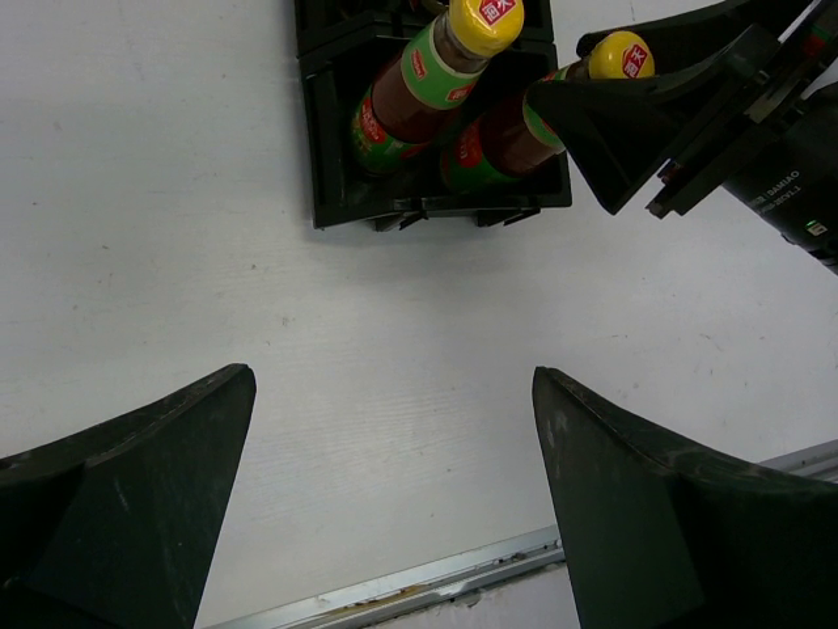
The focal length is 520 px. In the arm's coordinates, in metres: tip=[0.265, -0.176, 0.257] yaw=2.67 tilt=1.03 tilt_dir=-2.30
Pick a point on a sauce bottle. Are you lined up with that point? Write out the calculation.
Sauce bottle: pixel (414, 97)
Where the gripper would land if it went straight down: (275, 370)
Gap right in the image ~ 0.051 m
Gap up in the image ~ 0.148 m
Image right, in the arm's axes = (cos(yaw), sin(yaw)) = (cos(2.67), sin(2.67)) = (-0.891, 0.454)
Image up, in the arm's axes = (-sin(yaw), cos(yaw)) = (-0.454, -0.891)
Move = gap right * image right + gap up * image up = 0.051 * (-0.891, 0.454) + 0.148 * (-0.454, -0.891) = (-0.113, -0.109) m
Target = tip + move = (0.265, -0.176) + (-0.113, -0.109) = (0.152, -0.285) m
Distance to move = sqrt((-0.113)**2 + (-0.109)**2) = 0.157 m
Lined up (within 0.02 m)? 0.157 >= 0.02, so no
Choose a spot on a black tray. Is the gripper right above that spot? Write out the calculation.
Black tray: pixel (338, 71)
Where the gripper would land if it went straight down: (275, 370)
Gap right in the image ~ 0.030 m
Gap up in the image ~ 0.207 m
Image right, in the arm's axes = (cos(yaw), sin(yaw)) = (cos(2.67), sin(2.67)) = (-0.891, 0.454)
Image up, in the arm's axes = (-sin(yaw), cos(yaw)) = (-0.454, -0.891)
Move = gap right * image right + gap up * image up = 0.030 * (-0.891, 0.454) + 0.207 * (-0.454, -0.891) = (-0.121, -0.171) m
Target = tip + move = (0.265, -0.176) + (-0.121, -0.171) = (0.144, -0.347) m
Distance to move = sqrt((-0.121)**2 + (-0.171)**2) = 0.209 m
Lined up (within 0.02 m)? 0.209 >= 0.02, so no
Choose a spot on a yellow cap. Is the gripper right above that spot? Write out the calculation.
Yellow cap: pixel (487, 25)
Where the gripper would land if it went straight down: (275, 370)
Gap right in the image ~ 0.058 m
Gap up in the image ~ 0.150 m
Image right, in the arm's axes = (cos(yaw), sin(yaw)) = (cos(2.67), sin(2.67)) = (-0.891, 0.454)
Image up, in the arm's axes = (-sin(yaw), cos(yaw)) = (-0.454, -0.891)
Move = gap right * image right + gap up * image up = 0.058 * (-0.891, 0.454) + 0.150 * (-0.454, -0.891) = (-0.120, -0.107) m
Target = tip + move = (0.265, -0.176) + (-0.120, -0.107) = (0.145, -0.283) m
Distance to move = sqrt((-0.120)**2 + (-0.107)**2) = 0.161 m
Lined up (within 0.02 m)? 0.161 >= 0.02, so no
